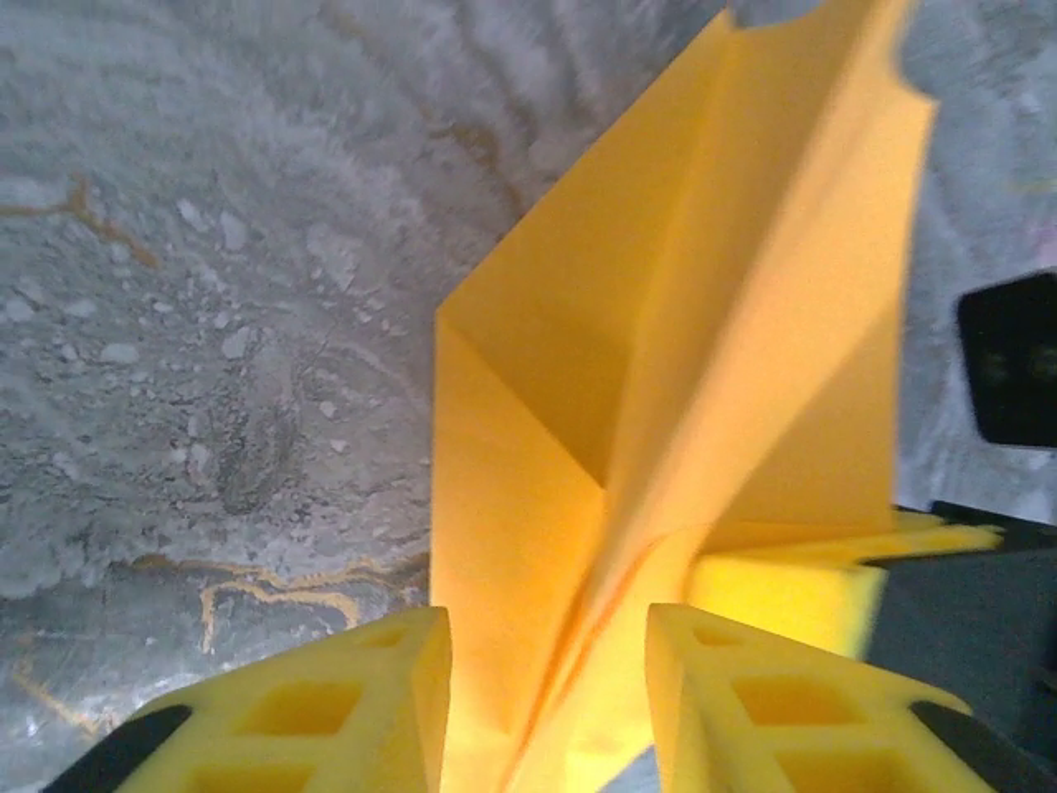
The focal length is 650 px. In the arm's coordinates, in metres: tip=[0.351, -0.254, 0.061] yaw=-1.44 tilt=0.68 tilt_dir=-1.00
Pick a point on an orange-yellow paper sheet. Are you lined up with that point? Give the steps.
Orange-yellow paper sheet: pixel (666, 359)
Going straight down, the gripper lands at: (418, 547)
Error right in the picture ≈ 0.053 m
Error up in the picture ≈ 0.034 m
Picture right, in the arm's axes = (cos(yaw), sin(yaw)) = (cos(-1.44), sin(-1.44)) = (0.130, -0.991)
Picture up, in the arm's axes = (-sin(yaw), cos(yaw)) = (0.991, 0.130)
Move = error right * picture right + error up * picture up = 0.053 * (0.130, -0.991) + 0.034 * (0.991, 0.130) = (0.041, -0.048) m
New position = tip + move = (0.351, -0.254) + (0.041, -0.048) = (0.392, -0.302) m
Length of the move = sqrt(0.041^2 + (-0.048)^2) = 0.063 m
Lined up (within 0.02 m)? 0.063 >= 0.02, so no
